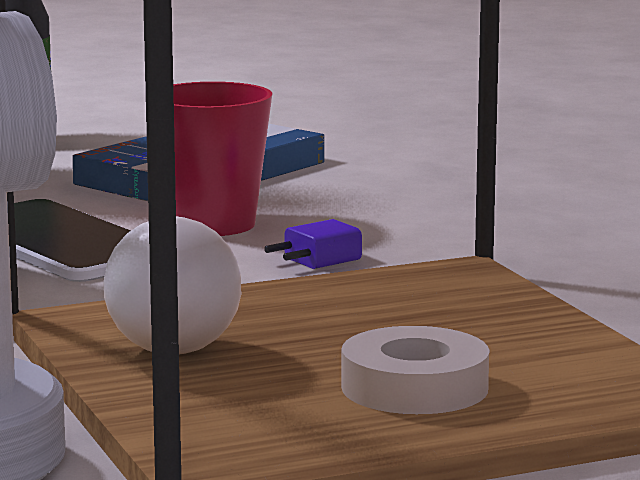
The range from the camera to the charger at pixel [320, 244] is 115.4 cm.
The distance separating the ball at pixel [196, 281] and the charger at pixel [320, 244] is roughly 21.9 cm.
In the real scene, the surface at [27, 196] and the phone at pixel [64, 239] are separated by 13.7 cm, point to point.
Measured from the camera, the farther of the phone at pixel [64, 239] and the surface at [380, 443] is the phone at pixel [64, 239].
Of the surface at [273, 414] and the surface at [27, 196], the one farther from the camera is the surface at [27, 196].
